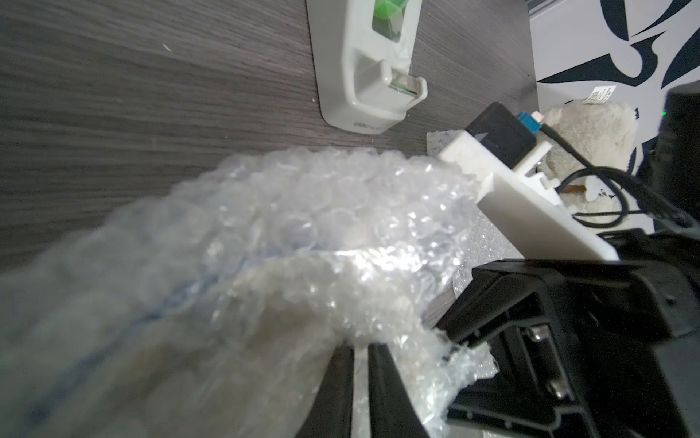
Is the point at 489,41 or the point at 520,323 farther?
the point at 489,41

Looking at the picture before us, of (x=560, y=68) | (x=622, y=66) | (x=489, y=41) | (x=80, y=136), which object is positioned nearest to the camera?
(x=80, y=136)

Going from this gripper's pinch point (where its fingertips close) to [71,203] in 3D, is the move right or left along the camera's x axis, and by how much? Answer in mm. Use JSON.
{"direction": "left", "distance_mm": 89}

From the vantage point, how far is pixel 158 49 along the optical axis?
0.09 m

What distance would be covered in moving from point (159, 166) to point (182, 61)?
4.1 centimetres

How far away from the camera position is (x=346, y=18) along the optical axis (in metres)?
0.12

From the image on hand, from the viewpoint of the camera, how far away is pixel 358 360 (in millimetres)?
82

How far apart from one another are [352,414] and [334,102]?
128 mm

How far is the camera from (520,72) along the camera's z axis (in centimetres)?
42.8

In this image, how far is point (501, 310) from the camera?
104 millimetres

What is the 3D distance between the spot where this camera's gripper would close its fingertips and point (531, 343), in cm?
7.6

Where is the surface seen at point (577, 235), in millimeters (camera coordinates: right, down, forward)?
(102, 10, 112)

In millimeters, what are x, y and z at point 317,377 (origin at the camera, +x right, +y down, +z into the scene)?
(-13, 52, 82)

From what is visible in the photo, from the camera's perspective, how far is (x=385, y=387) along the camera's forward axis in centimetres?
6.7

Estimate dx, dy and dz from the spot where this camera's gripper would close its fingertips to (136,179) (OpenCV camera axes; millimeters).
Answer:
(-78, -61, -9)

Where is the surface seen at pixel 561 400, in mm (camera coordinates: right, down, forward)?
(82, 70, 97)

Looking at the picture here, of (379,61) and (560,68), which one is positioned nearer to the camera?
(379,61)

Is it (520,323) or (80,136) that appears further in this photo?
(520,323)

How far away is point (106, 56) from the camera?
0.08 m

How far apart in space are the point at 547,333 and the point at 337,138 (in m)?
0.13

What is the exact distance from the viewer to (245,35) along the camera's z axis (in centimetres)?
11.5

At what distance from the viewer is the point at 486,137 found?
11.7cm

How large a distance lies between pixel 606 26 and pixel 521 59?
191 mm

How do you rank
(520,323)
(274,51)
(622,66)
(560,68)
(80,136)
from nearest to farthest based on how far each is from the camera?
(80,136) < (520,323) < (274,51) < (622,66) < (560,68)

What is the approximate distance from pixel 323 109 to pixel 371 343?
11.5cm

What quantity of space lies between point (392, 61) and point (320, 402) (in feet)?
0.49

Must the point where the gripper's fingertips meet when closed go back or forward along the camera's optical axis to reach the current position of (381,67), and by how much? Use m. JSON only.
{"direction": "forward", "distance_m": 0.025}
